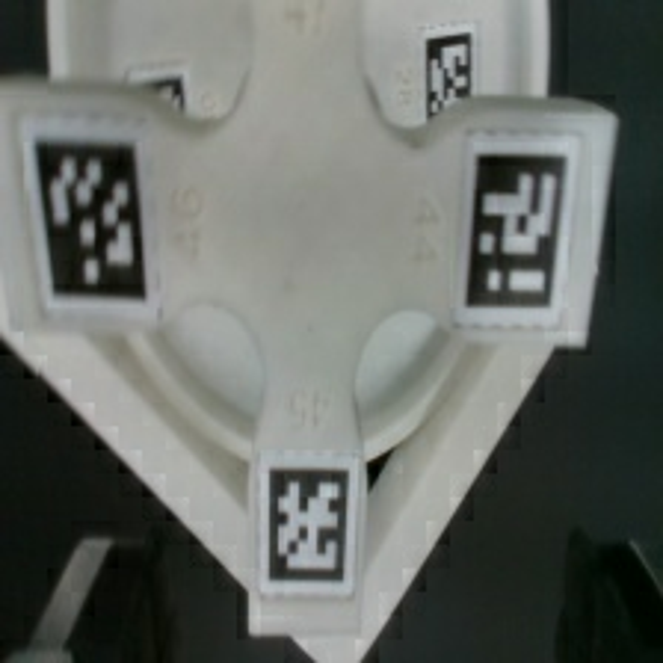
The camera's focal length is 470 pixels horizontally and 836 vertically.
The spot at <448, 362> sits 22.3 centimeters from the camera.
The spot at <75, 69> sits 19.0 centimeters from the camera.
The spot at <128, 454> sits 20.8 centimeters from the camera.
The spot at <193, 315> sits 21.8 centimeters from the camera.
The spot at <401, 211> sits 9.9 centimeters from the camera.
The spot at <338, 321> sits 10.4 centimeters from the camera.
